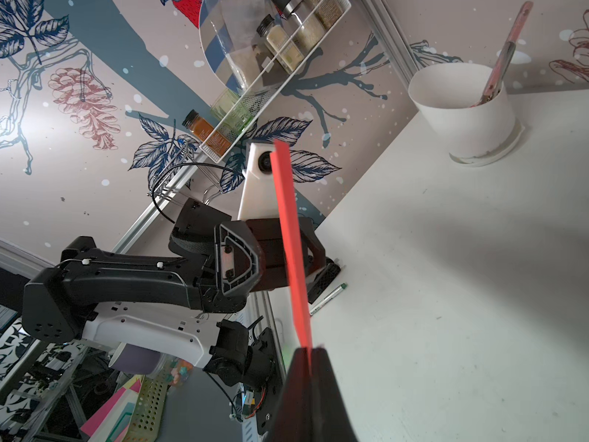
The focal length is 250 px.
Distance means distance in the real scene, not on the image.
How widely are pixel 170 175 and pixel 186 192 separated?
0.184 feet

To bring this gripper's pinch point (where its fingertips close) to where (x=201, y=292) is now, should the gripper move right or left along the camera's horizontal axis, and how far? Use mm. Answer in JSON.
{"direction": "left", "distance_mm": 125}

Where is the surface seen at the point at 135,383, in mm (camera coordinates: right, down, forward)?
(-490, 471, 804)

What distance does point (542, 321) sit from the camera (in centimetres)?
26.7

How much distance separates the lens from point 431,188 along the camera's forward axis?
1.644 feet

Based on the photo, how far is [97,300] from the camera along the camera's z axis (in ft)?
1.104

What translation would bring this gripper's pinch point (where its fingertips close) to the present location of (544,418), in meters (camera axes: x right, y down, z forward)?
(0.238, 0.131, 0.134)

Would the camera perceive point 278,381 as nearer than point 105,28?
Yes

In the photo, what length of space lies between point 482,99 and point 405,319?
371 millimetres

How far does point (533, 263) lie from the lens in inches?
11.92

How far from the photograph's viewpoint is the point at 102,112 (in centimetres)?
60.5

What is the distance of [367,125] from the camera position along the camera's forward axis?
76.1cm

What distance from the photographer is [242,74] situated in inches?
21.43

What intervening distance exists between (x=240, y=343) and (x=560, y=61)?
76.4 centimetres

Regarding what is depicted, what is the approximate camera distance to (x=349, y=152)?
777 mm

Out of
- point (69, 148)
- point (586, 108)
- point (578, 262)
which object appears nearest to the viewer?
point (578, 262)

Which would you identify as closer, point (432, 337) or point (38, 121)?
point (432, 337)

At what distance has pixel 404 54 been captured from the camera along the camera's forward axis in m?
0.685

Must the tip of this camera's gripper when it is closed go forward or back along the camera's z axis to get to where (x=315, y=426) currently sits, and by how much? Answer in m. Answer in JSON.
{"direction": "back", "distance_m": 0.032}

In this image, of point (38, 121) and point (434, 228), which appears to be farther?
point (38, 121)

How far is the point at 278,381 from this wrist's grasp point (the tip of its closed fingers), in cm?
47.7

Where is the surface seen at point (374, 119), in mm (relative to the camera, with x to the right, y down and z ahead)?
(251, -295, 760)

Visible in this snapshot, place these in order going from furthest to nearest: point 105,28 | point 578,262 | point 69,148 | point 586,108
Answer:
point 69,148 → point 105,28 → point 586,108 → point 578,262

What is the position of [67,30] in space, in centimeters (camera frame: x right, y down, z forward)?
(-47.7, -37.4, 54.7)

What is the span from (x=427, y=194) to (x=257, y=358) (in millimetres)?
473

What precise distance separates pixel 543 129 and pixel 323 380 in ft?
1.805

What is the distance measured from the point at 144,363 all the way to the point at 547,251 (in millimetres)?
933
